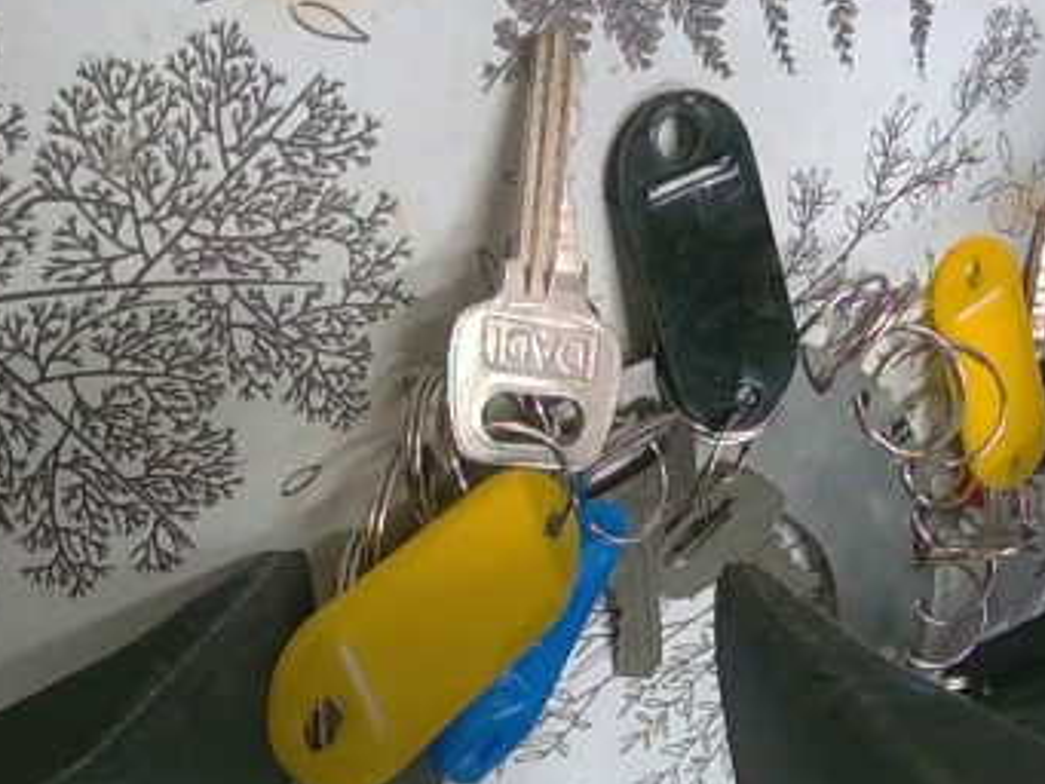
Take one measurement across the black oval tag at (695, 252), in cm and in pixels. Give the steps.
Actual span ≈ 4.7 cm
Edges: (657, 94), (738, 431)
Apparent span = sqrt((738 - 657)^2 + (431 - 94)^2) = 347 px
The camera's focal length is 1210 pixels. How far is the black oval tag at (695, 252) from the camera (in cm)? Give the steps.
Distance from the camera = focal length * actual span / apparent span = 1210 * 4.7 / 347 = 16.4 cm
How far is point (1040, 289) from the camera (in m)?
0.222
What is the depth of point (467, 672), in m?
0.141
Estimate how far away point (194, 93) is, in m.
0.125
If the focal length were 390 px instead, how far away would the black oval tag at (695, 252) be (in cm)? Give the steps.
Distance from the camera = focal length * actual span / apparent span = 390 * 4.7 / 347 = 5.3 cm
